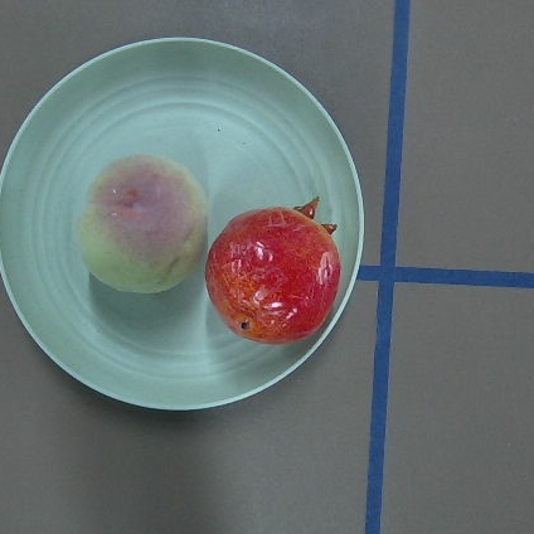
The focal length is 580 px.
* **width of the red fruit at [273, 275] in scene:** 7 cm
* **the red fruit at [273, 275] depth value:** 30 cm
